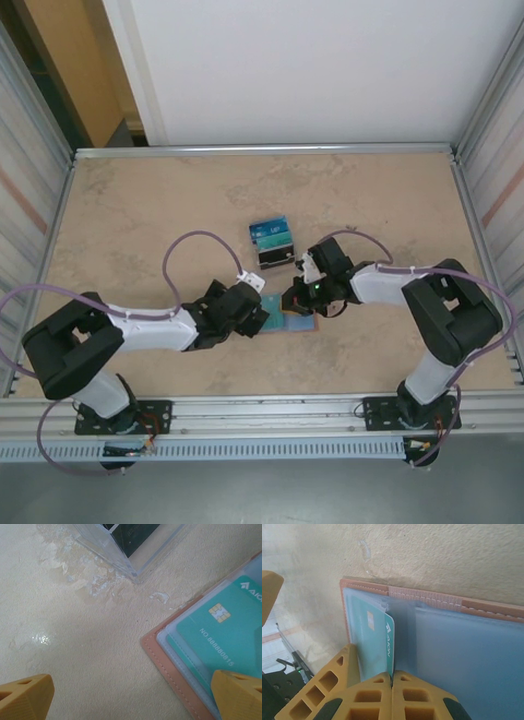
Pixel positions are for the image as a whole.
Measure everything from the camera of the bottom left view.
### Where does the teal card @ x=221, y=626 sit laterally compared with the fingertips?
5.7 centimeters to the right, more or less.

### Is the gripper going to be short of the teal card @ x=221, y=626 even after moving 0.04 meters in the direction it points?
no

